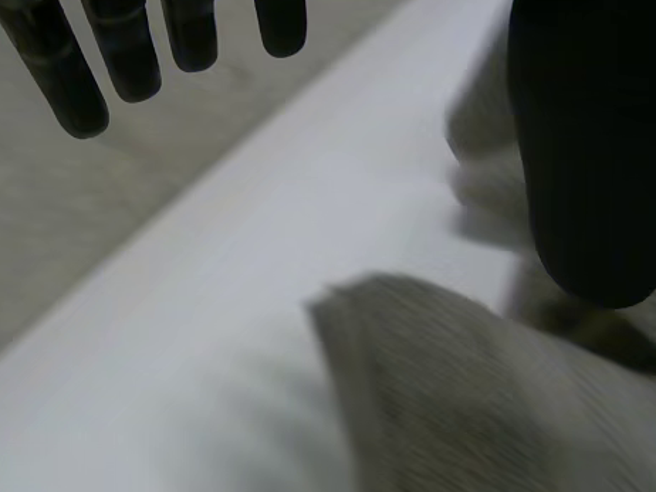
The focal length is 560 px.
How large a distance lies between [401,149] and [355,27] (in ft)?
1.481

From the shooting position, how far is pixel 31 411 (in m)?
0.409

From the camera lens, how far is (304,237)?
402 mm

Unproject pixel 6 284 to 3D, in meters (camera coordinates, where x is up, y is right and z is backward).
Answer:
(-0.040, -0.335, -0.557)

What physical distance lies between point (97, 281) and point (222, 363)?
0.308 m

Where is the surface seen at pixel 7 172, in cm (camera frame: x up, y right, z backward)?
(7.6, -32.9, -54.7)

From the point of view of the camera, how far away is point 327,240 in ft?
1.250

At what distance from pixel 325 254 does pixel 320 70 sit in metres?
0.484

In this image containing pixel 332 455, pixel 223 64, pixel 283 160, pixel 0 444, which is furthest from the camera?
pixel 223 64

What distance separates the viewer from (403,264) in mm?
315

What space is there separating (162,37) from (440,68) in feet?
1.065

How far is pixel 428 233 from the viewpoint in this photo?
0.326 meters

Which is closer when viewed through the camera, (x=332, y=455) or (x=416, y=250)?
(x=332, y=455)

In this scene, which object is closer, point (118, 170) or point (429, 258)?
point (429, 258)

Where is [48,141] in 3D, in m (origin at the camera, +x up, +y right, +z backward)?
(0.112, -0.296, -0.568)

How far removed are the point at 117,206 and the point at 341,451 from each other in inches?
18.71

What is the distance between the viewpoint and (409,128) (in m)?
0.459

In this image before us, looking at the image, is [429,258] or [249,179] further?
[249,179]

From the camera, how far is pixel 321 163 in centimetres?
49.8

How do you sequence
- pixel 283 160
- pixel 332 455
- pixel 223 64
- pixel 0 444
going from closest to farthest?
pixel 332 455
pixel 0 444
pixel 283 160
pixel 223 64

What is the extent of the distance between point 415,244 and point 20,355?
416mm

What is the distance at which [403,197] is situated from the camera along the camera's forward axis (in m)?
0.373

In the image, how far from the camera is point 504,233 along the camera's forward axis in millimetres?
292
